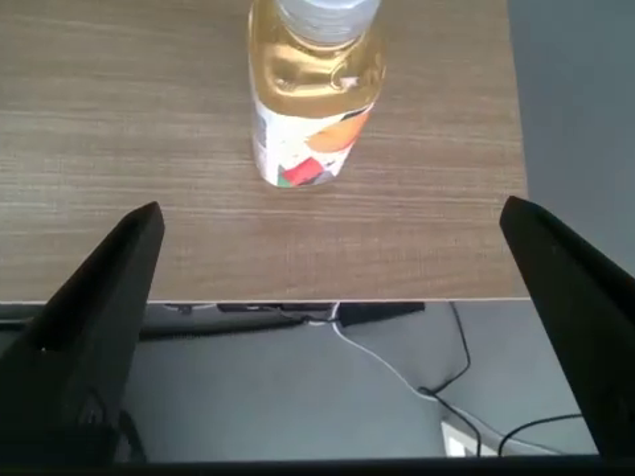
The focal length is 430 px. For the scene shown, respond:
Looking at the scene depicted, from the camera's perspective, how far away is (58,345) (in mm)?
71

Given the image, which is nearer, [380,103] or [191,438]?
[380,103]

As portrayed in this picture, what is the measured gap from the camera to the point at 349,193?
1.062 ft

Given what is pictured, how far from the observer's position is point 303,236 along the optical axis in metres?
0.313

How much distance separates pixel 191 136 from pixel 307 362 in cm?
68.3

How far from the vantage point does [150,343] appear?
85.5 centimetres

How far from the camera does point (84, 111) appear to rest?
0.298m

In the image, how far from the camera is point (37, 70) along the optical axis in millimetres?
296

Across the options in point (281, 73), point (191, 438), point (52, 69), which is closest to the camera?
point (281, 73)

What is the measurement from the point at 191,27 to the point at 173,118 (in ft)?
0.247

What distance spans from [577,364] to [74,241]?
0.962 ft

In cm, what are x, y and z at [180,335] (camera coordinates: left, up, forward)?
(28.0, -19.8, 86.4)

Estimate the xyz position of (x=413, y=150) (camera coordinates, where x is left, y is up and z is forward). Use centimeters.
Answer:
(-7.4, 6.9, 33.8)

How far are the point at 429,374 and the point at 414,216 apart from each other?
0.710 m

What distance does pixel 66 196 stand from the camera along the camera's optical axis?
0.287m

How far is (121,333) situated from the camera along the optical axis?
8.6cm

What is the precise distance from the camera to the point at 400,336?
3.079 ft

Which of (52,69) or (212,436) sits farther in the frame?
(212,436)

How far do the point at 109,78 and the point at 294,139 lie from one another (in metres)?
0.176

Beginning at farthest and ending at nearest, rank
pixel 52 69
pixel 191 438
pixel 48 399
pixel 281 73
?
pixel 191 438
pixel 52 69
pixel 281 73
pixel 48 399

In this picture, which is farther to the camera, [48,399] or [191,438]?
[191,438]

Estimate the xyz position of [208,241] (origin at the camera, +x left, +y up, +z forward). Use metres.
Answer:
(0.077, -0.002, 0.300)

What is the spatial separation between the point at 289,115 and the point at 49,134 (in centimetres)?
20.2
